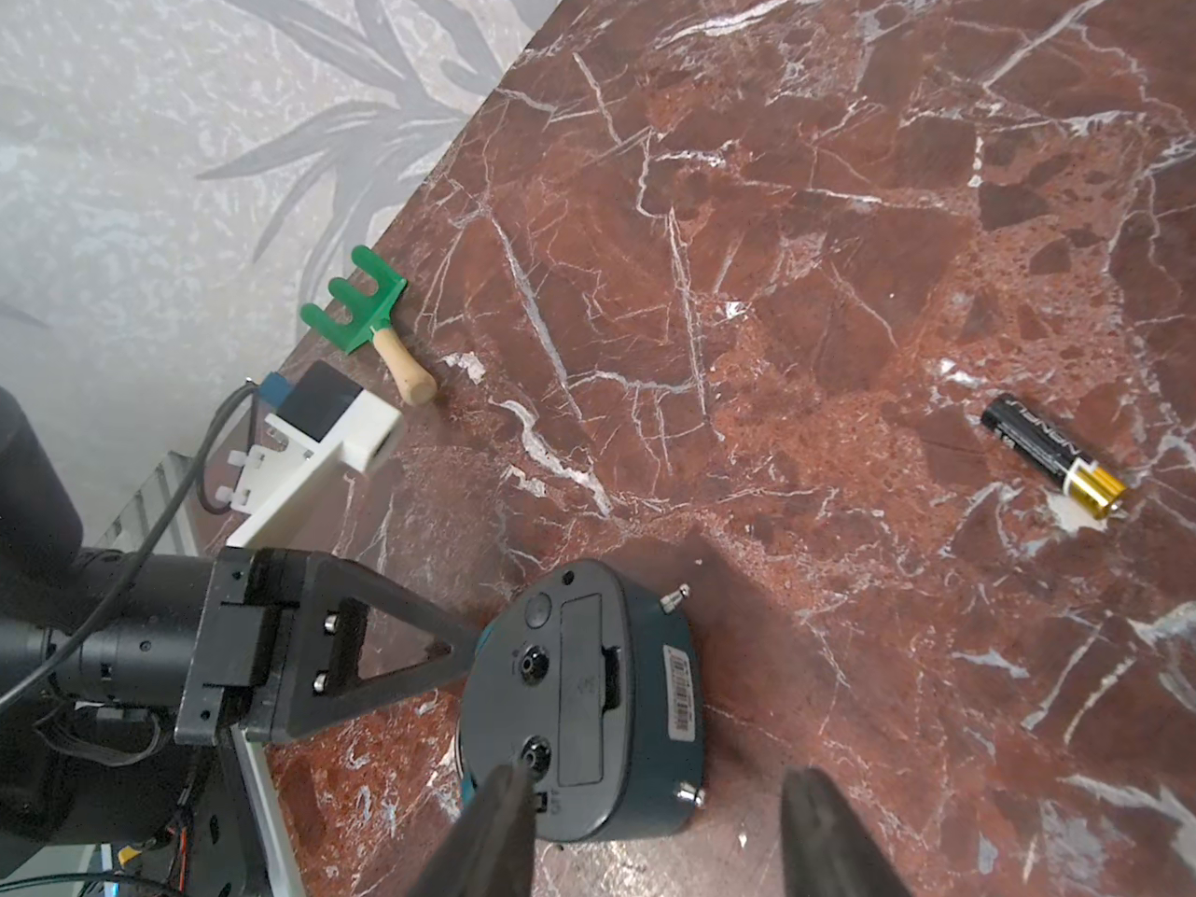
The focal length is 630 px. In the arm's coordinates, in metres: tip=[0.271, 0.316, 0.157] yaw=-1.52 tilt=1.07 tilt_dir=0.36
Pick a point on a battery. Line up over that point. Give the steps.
Battery: at (1023, 430)
Going straight down, the gripper lands at: (875, 812)
Gap right in the picture ~ 0.073 m
Gap up in the picture ~ 0.107 m
Picture right, in the arm's axes = (cos(yaw), sin(yaw)) = (cos(-1.52), sin(-1.52)) = (0.051, -0.999)
Picture up, in the arm's axes = (-sin(yaw), cos(yaw)) = (0.999, 0.051)
Move = gap right * picture right + gap up * picture up = 0.073 * (0.051, -0.999) + 0.107 * (0.999, 0.051) = (0.111, -0.067) m
Goal = tip + move = (0.271, 0.316) + (0.111, -0.067) = (0.382, 0.249) m
Distance to move = sqrt(0.111**2 + (-0.067)**2) = 0.130 m
Already lined up (within 0.02 m)? 0.130 >= 0.02, so no
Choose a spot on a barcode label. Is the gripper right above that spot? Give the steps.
Barcode label: at (682, 706)
Going straight down, the gripper lands at: (875, 812)
Gap right in the picture ~ -0.058 m
Gap up in the picture ~ 0.031 m
Picture right, in the arm's axes = (cos(yaw), sin(yaw)) = (cos(-1.52), sin(-1.52)) = (0.051, -0.999)
Picture up, in the arm's axes = (-sin(yaw), cos(yaw)) = (0.999, 0.051)
Move = gap right * picture right + gap up * picture up = -0.058 * (0.051, -0.999) + 0.031 * (0.999, 0.051) = (0.028, 0.060) m
Goal = tip + move = (0.271, 0.316) + (0.028, 0.060) = (0.299, 0.376) m
Distance to move = sqrt(0.028**2 + 0.060**2) = 0.066 m
Lined up (within 0.02 m)? 0.066 >= 0.02, so no
